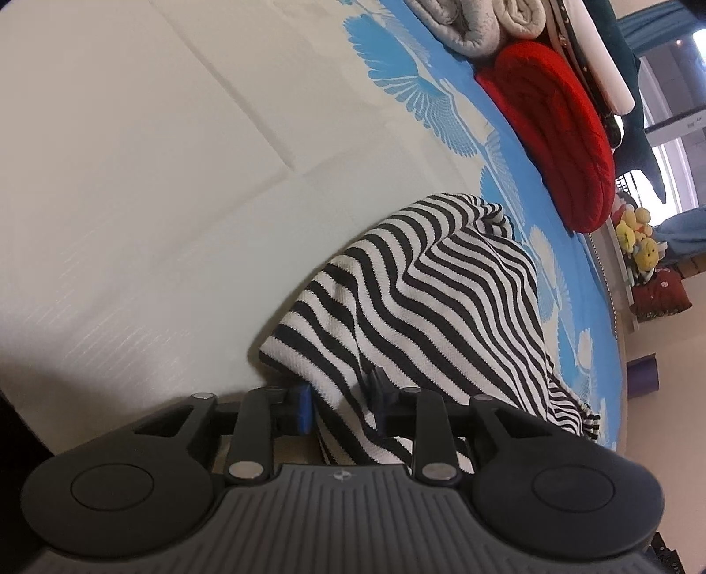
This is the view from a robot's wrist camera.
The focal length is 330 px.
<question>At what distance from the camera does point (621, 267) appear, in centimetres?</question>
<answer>Close to 116.1 centimetres.</answer>
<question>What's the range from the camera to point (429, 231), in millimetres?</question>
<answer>About 216 millimetres from the camera.</answer>
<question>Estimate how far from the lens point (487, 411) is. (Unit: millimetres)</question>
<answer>85 millimetres, roughly.</answer>
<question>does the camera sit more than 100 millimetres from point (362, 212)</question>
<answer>yep</answer>
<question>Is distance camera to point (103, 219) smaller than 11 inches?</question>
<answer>yep</answer>
